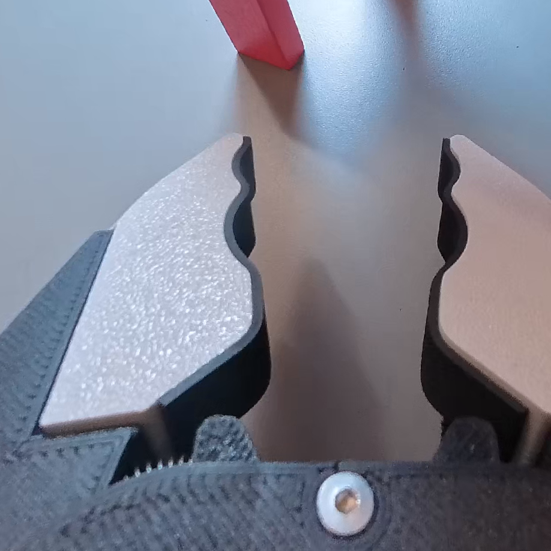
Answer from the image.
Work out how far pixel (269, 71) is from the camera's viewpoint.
20.1 cm

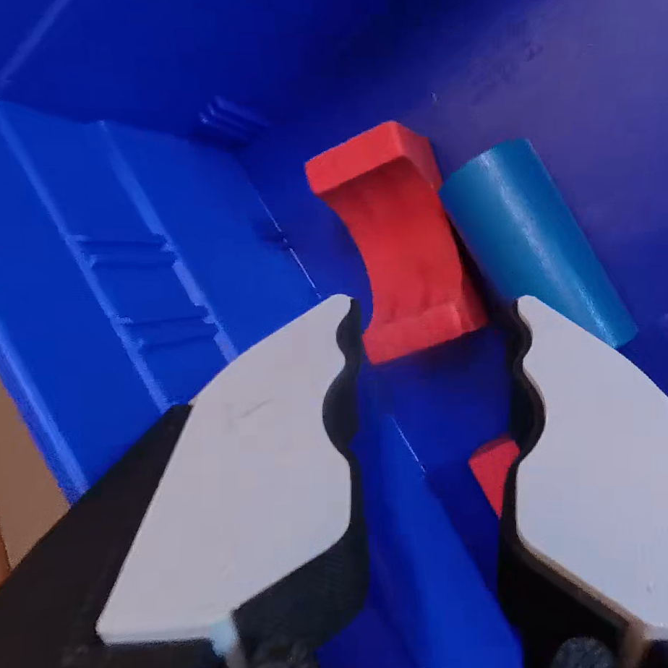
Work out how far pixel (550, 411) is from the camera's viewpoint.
8.8 cm

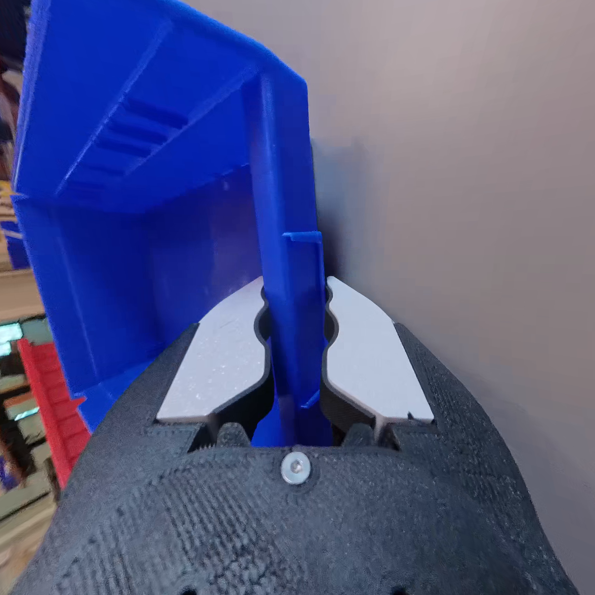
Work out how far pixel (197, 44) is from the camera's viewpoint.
8.0 cm

